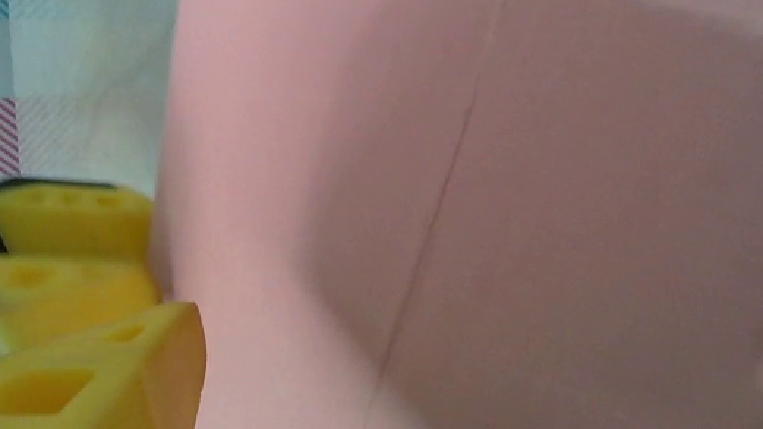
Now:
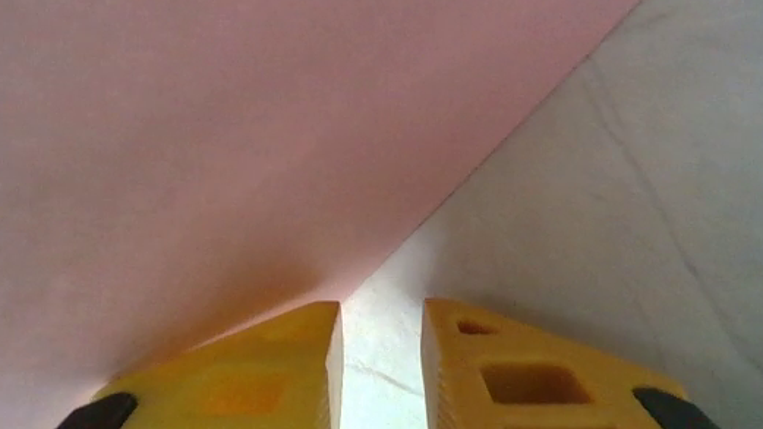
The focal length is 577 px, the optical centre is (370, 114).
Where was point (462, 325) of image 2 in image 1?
on the gripper
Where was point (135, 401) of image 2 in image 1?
on the gripper
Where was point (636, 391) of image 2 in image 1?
on the gripper
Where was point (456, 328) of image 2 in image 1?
on the gripper
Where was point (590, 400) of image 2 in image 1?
on the gripper
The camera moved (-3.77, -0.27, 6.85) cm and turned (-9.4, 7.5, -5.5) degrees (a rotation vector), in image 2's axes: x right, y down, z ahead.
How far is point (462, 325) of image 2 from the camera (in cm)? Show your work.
Match in image 1: it moves with the camera, so can't triangulate
Depth by eye ≈ 8.1 cm
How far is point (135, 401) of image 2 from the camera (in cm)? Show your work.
Match in image 1: it moves with the camera, so can't triangulate
Depth by eye ≈ 6.2 cm
